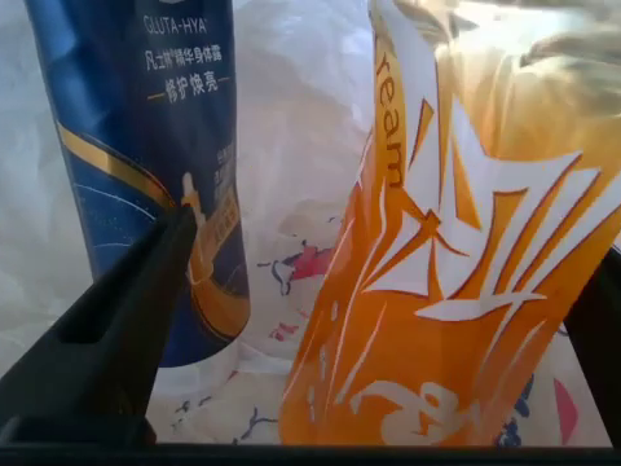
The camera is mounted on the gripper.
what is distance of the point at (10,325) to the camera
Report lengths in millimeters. 187 mm
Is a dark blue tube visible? Yes
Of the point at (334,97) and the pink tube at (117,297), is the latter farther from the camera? I'd need a view that shows the pink tube, and this one doesn't.
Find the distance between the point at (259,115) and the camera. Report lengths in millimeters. 243 mm
